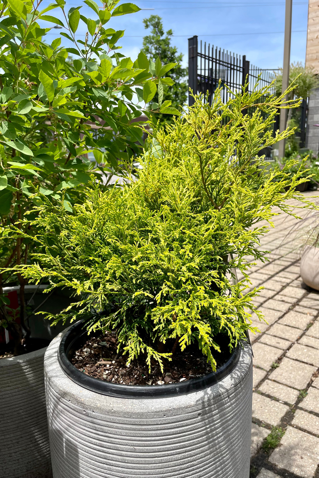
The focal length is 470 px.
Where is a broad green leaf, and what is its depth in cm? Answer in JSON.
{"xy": [23, 166], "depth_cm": 96.5}
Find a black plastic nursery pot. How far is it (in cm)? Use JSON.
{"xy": [132, 390], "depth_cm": 85.9}
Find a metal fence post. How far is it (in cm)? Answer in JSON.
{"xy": [193, 67], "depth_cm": 476.1}
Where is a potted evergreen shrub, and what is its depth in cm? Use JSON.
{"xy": [160, 300], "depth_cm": 97.1}
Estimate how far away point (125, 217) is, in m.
1.025
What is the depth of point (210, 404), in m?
0.856
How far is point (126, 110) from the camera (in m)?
1.249
